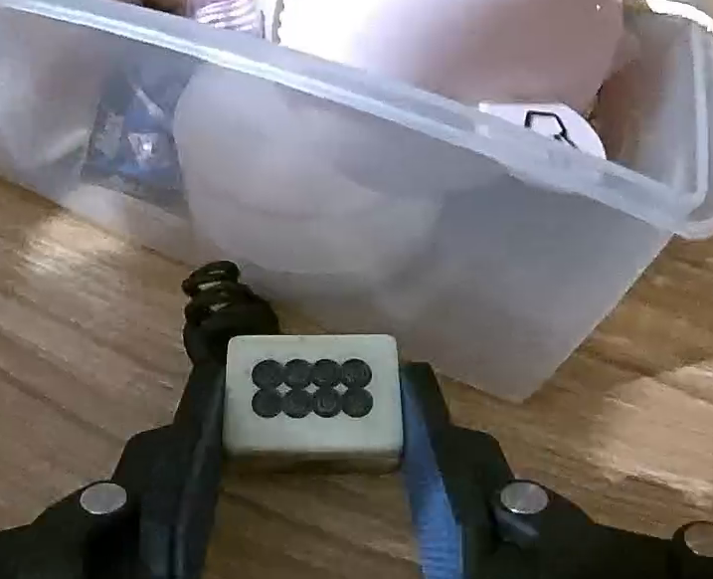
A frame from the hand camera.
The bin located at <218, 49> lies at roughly three inches from the camera.
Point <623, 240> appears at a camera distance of three inches.
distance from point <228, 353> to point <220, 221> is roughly one inch
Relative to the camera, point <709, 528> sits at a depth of three inches.
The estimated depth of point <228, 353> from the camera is five inches.
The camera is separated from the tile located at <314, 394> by five inches.
